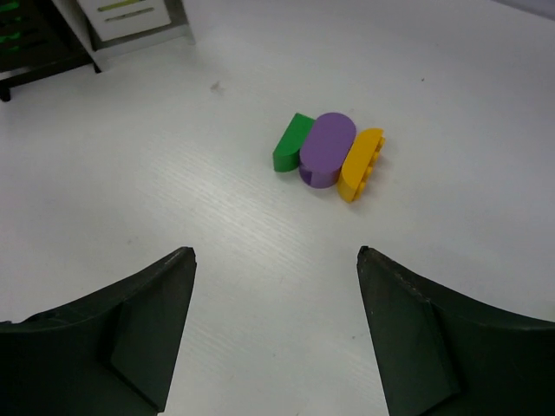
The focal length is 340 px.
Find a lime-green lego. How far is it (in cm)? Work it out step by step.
Location: (286, 152)
Edges: (281, 172), (301, 114)
Span in pixels = sqrt((301 - 281)**2 + (172 - 114)**2) = 61 px
Physical span ~ 5.3 cm
Distance from the camera = focal length * physical span / span in pixels = 340 * 5.3 / 61 = 29.5 cm
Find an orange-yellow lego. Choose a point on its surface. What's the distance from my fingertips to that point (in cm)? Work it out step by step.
Where the fingertips would meet: pixel (274, 254), depth ~ 14.9 cm
Orange-yellow lego: pixel (362, 155), depth ~ 28.5 cm
Forward = object depth - fingertip depth = 28.5 - 14.9 = 13.6 cm
Right of the fingertips ~ 7.4 cm
Down from the fingertips ~ -6.3 cm
Straight-line distance = sqrt(forward**2 + right**2 + down**2) = sqrt(13.6**2 + 7.4**2 + (-6.3)**2) = 16.7 cm
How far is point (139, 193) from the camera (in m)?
0.32
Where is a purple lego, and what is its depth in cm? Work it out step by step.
Location: (330, 139)
Edges: (310, 186), (340, 114)
Span in pixels = sqrt((340 - 310)**2 + (186 - 114)**2) = 78 px
Physical span ~ 6.8 cm
Distance from the camera = focal length * physical span / span in pixels = 340 * 6.8 / 78 = 29.6 cm
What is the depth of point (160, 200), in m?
0.31
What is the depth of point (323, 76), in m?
0.35
